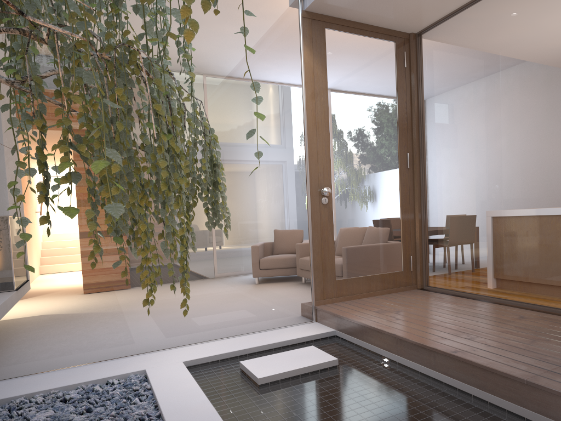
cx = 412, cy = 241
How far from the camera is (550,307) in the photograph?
3.31 metres

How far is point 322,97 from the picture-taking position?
3.91m

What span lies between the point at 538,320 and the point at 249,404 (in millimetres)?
1834

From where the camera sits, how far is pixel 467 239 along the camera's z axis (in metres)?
4.00

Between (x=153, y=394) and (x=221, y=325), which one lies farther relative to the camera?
(x=221, y=325)

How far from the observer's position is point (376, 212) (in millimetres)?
4269

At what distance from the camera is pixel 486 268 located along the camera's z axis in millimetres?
3828

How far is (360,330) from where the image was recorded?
3.31 metres

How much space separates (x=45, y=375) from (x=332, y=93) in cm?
285

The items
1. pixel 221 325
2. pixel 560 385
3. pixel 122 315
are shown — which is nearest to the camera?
pixel 560 385

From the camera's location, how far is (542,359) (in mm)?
2292

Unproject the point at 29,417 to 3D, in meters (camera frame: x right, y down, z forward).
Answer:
(-1.88, 0.88, 2.29)

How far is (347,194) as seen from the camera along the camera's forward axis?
13.4 ft

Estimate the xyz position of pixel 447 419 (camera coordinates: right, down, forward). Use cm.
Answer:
(18, 81, 210)

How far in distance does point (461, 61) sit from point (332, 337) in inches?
98.9

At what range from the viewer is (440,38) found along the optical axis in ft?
13.5

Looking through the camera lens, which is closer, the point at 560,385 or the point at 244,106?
the point at 560,385

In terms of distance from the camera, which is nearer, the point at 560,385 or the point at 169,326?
the point at 560,385

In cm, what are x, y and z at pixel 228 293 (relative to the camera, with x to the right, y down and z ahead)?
(-139, 40, 354)

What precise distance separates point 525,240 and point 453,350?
1278 millimetres

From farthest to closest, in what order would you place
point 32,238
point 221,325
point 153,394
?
point 221,325 → point 32,238 → point 153,394

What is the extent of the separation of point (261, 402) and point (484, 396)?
3.79ft

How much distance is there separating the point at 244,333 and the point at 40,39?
2861 millimetres
